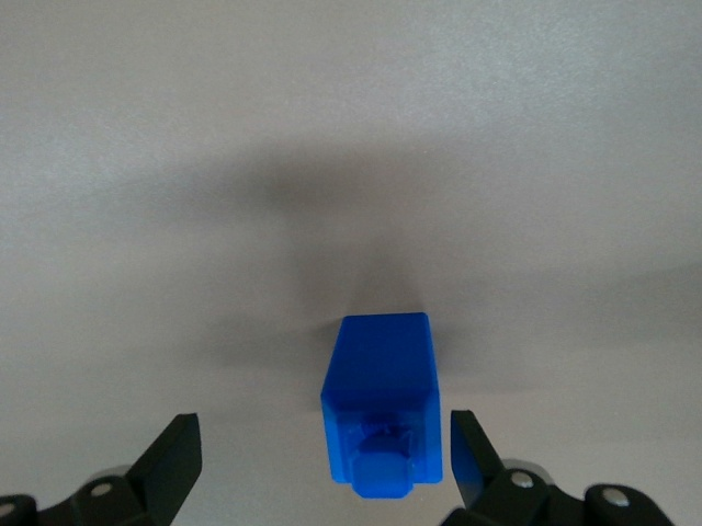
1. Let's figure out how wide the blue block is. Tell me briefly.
The blue block is roughly 44 millimetres across.
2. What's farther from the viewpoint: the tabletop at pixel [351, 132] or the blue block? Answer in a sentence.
Out of the tabletop and the blue block, the one further from the camera is the tabletop.
